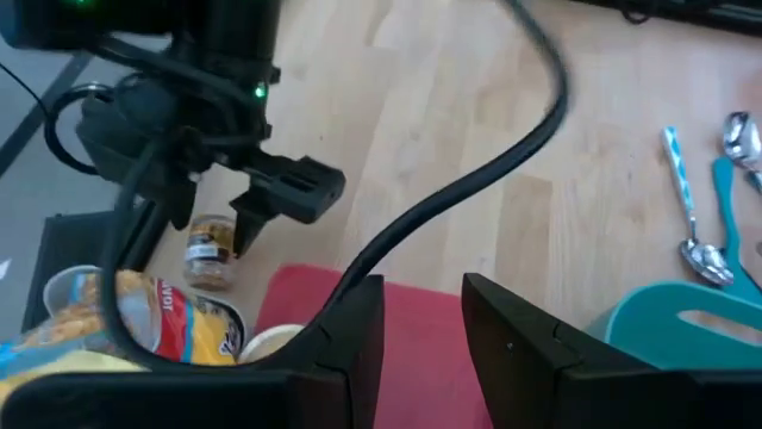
(1) How much do the fingers need to go left or right to get in line with the yellow label @ <212, 339>? Measure in centimetres. Answer in JSON. Count right as positive.
Solution: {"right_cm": -9.8}
(2) How far ahead of your fingertips is the yellow label @ <212, 339>, counting only the way the gripper faces? Measure in centimetres. Answer in JSON.
Solution: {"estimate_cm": 6.7}
(3) Would the jaws have to travel up or down in the wrist-cam image to be aimed directly at the yellow label @ <212, 339>? Answer in JSON.
Solution: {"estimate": "down"}
